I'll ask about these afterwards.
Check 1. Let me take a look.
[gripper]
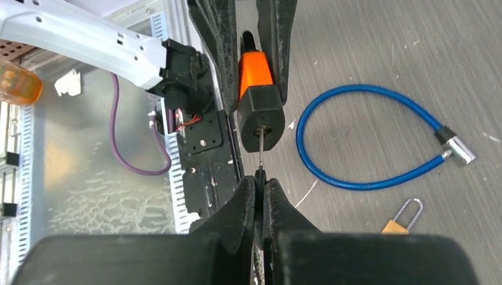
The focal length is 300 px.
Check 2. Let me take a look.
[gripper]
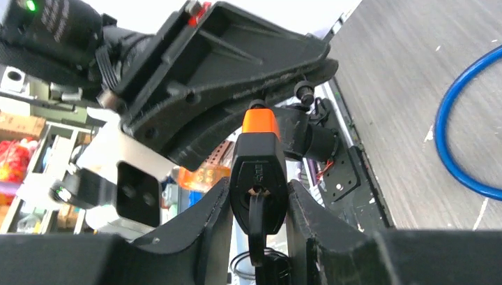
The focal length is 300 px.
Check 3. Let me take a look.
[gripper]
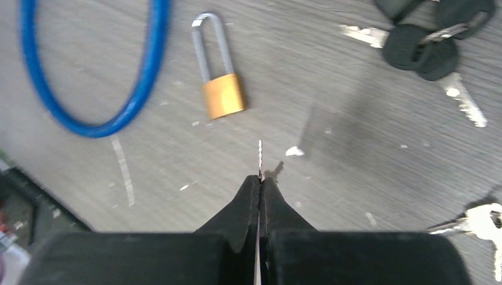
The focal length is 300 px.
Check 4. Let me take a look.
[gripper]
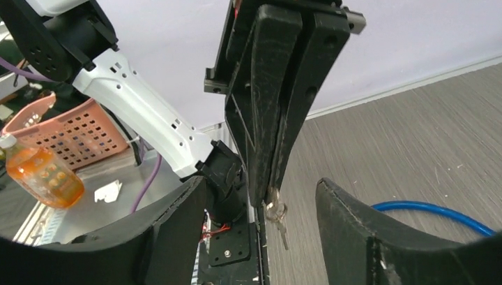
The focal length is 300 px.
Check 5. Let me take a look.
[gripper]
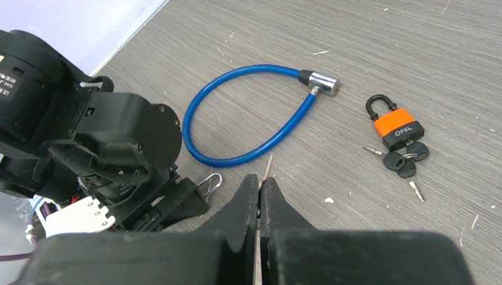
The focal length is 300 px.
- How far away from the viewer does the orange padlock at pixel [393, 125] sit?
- Somewhere near 35.8 centimetres.
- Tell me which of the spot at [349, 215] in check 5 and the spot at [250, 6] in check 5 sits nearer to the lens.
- The spot at [349, 215] in check 5 is closest.
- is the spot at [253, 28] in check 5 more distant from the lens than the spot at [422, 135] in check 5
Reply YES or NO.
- YES.
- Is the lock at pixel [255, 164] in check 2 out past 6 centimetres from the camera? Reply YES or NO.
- YES.
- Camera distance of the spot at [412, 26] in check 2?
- Roughly 44.3 centimetres.
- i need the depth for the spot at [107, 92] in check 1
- The camera is 67.5 centimetres from the spot at [107, 92] in check 1.
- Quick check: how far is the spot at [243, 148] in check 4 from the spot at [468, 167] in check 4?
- Straight line: 42.7 centimetres.
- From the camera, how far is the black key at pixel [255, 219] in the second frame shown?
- Looks like 11.2 centimetres.
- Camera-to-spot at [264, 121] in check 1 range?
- 15.6 centimetres, roughly.
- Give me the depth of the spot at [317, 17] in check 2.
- Close to 69.0 centimetres.
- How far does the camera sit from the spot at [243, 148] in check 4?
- 22.1 centimetres.
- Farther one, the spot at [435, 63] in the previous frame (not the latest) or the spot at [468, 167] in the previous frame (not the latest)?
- The spot at [435, 63] in the previous frame (not the latest) is farther.
